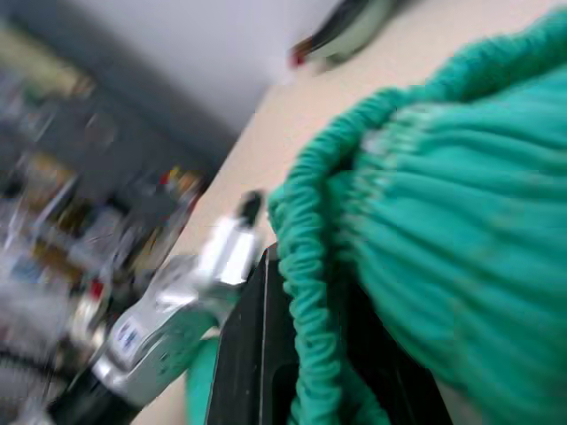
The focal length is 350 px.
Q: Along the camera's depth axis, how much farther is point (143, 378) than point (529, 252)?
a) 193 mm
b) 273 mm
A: a)
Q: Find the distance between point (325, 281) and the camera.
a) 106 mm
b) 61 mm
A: b)
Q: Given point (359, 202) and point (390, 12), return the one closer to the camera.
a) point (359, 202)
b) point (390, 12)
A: a)
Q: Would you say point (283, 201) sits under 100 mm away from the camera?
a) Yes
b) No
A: a)
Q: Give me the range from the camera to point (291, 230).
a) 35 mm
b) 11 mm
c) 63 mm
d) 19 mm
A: c)
